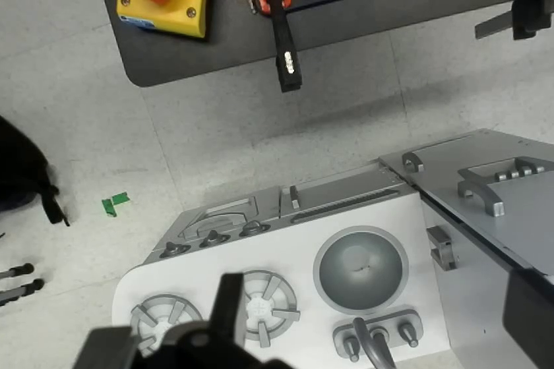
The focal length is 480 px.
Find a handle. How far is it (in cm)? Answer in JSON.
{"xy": [438, 238], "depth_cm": 71.0}
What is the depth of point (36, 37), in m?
1.152
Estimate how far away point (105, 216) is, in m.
1.293
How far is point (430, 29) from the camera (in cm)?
116.5
